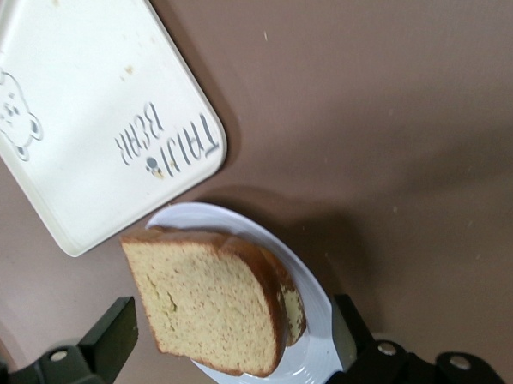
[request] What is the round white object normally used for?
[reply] It is normally used for holding or serving food.
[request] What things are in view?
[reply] In view are sliced bread or cake, a round white plate, a white tray with a bear drawing and lettering, two dark gripper fingers and a brown surface.
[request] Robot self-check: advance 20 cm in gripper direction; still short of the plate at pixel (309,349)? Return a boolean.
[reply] false
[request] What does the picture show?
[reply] Slices of bread or cake sit on a round white plate between dark gripper fingers, beside a white tray with a bear drawing on a brown surface.
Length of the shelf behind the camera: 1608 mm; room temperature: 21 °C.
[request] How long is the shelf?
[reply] The shelf is 1608 mm long.
